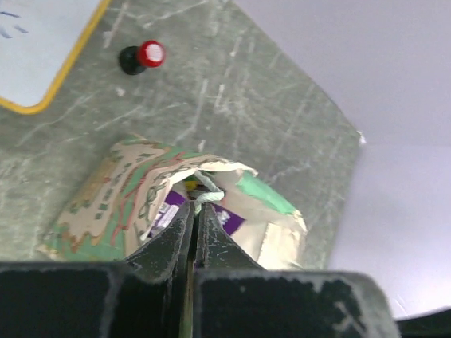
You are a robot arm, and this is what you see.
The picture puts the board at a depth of twenty-nine centimetres.
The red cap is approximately four centimetres in width.
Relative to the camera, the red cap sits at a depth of forty-two centimetres.
